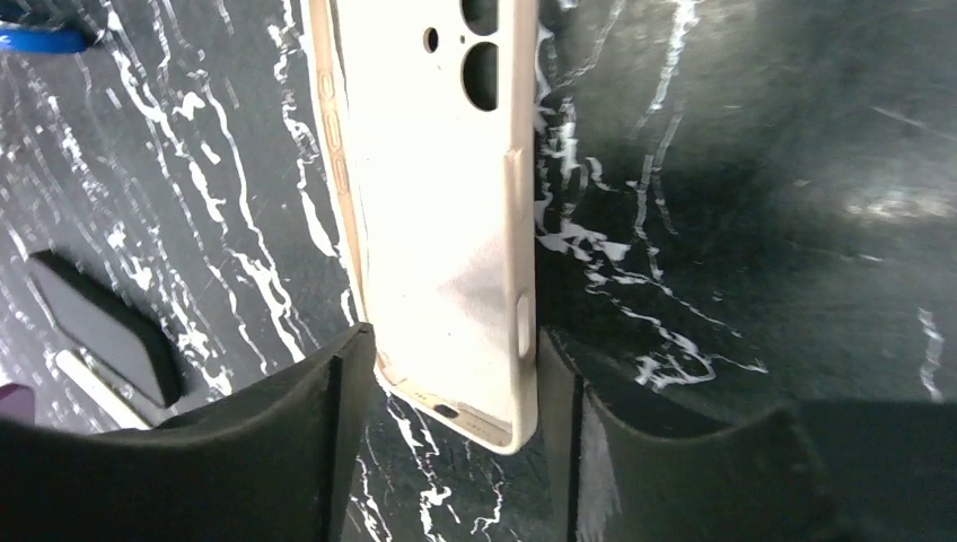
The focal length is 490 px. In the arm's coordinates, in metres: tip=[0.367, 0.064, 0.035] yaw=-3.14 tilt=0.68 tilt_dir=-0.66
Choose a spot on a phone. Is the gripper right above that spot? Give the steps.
Phone: at (423, 62)
Spot straight below the gripper: (469, 320)
Gap right in the image ≈ -0.016 m
Gap up in the image ≈ 0.075 m
Image right, in the arm's axes = (cos(yaw), sin(yaw)) = (cos(-3.14), sin(-3.14)) = (-1.000, -0.002)
Image up, in the arm's axes = (-sin(yaw), cos(yaw)) = (0.002, -1.000)
Move = gap right × image right + gap up × image up = -0.016 × (-1.000, -0.002) + 0.075 × (0.002, -1.000) = (0.016, -0.075) m
Target = tip + move = (0.367, 0.064) + (0.016, -0.075) = (0.383, -0.011) m
Distance to move = √(0.016² + (-0.075)²) = 0.077 m
Lined up (within 0.02 m)? 0.077 ≥ 0.02, so no
